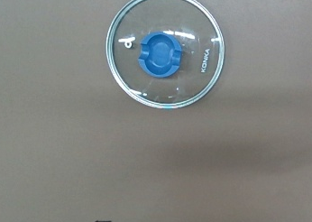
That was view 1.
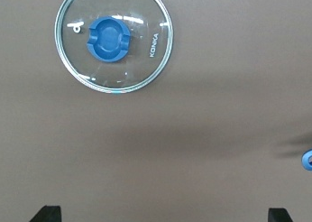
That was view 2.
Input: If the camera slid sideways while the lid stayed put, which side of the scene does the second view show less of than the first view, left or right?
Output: Left
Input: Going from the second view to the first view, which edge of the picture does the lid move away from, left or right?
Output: Left
